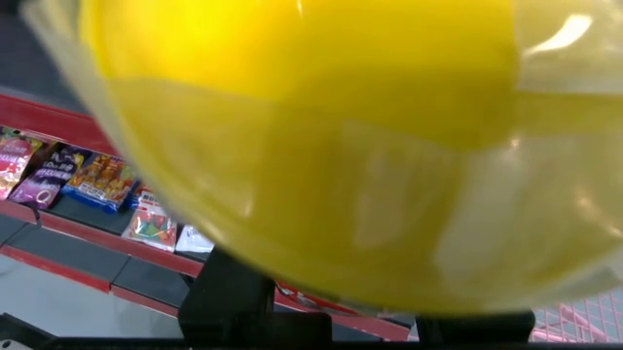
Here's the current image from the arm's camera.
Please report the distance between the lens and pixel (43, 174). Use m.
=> 0.792m or so.
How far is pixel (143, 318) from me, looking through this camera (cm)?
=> Around 105.6cm.
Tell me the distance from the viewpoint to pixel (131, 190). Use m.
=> It's roughly 0.749m from the lens.
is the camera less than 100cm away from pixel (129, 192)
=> Yep.
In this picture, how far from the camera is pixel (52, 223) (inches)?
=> The depth is 29.6in.
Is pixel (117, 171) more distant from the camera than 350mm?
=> Yep.
